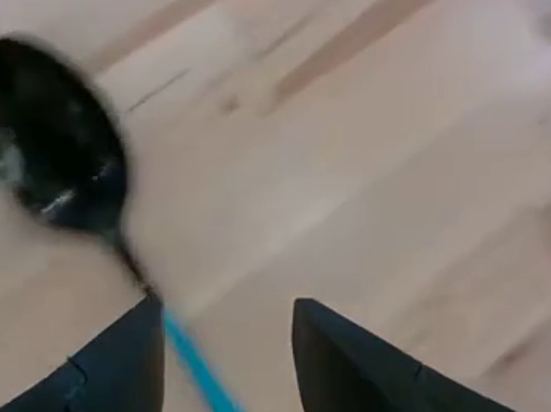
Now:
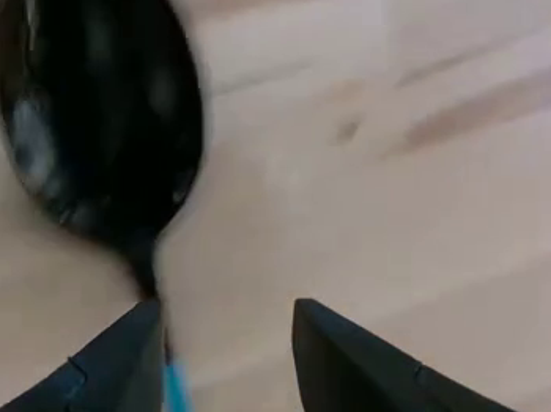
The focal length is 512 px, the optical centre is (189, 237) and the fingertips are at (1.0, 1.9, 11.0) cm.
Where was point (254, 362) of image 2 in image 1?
[229, 287]
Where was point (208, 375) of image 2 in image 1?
[195, 306]
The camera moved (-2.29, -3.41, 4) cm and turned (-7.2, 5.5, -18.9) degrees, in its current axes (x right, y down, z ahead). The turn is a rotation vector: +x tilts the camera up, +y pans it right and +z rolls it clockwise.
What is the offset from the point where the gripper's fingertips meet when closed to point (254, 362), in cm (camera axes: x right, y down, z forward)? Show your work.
In image 1: (229, 287)
Lens distortion: small
Without the rotation = (229, 287) rotated by (7.2, -5.5, 18.9) degrees = (173, 226)
Disparity in y = 226 − 362 = -136 px
Pixels from centre = 226 − 237 = -11 px
Depth = (focal length × move down − pixels from centre × move ahead) ÷ disparity = (512 × (-3.41) − (-11) × 4) ÷ (-136) = (-1745.92 − (-44)) ÷ (-136) = -1701.92 ÷ (-136) = 12.5 cm
Right of the camera = (x − centre x) × depth ÷ focal length = (254 − 189) × 12.5 ÷ 512 = 1.6 cm
Down from the camera = (y − centre y) × depth ÷ focal length = (362 − 237) × 12.5 ÷ 512 = 3.1 cm
Offset = (right, down, depth) − fingertips = (1.6, 3.1, 12.5) − (1.0, 1.9, 11.0) = (0.6, 1.2, 1.5) cm
If I closed now, would that point be between the fingertips? maybe
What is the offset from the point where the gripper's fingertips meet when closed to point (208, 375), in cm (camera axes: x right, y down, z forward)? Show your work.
In image 1: (195, 306)
Lens distortion: small
Without the rotation = (195, 306) rotated by (7.2, -5.5, 18.9) degrees = (135, 233)
Disparity in y = 233 − 375 = -142 px
Pixels from centre = 233 − 237 = -4 px
Depth = (focal length × move down − pixels from centre × move ahead) ÷ disparity = (512 × (-3.41) − (-4) × 4) ÷ (-142) = (-1745.92 − (-16)) ÷ (-142) = -1729.92 ÷ (-142) = 12.2 cm
Right of the camera = (x − centre x) × depth ÷ focal length = (208 − 189) × 12.2 ÷ 512 = 0.5 cm
Down from the camera = (y − centre y) × depth ÷ focal length = (375 − 237) × 12.2 ÷ 512 = 3.3 cm
Offset = (right, down, depth) − fingertips = (0.5, 3.3, 12.2) − (1.0, 1.9, 11.0) = (-0.5, 1.4, 1.2) cm
If I closed now, would that point be between the fingertips? maybe
